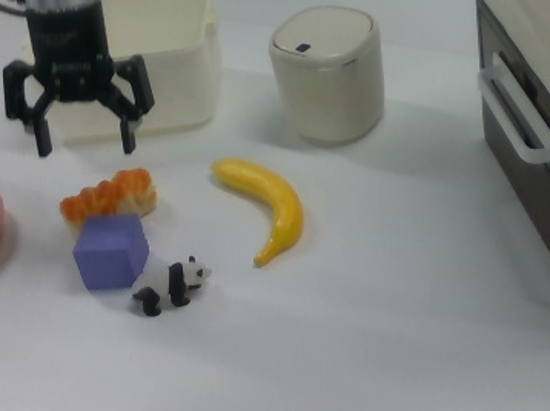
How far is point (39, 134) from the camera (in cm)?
98.9
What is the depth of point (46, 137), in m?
1.004
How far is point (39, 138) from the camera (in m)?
0.991
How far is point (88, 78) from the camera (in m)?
0.958
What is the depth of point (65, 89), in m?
0.970
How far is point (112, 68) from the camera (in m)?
0.965
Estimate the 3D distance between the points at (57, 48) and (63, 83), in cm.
5.3
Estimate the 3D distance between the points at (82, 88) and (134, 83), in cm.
5.4
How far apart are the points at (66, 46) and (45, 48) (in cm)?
2.2
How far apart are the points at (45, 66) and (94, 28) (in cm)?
7.1
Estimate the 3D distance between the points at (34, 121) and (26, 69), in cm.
5.6
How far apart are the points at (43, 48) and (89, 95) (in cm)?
7.1
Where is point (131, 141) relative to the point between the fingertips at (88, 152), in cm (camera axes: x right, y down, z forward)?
5.0, -1.2, -1.5
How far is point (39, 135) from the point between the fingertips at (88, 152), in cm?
5.4
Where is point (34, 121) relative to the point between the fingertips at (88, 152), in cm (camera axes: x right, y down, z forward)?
-5.1, -3.4, -2.1
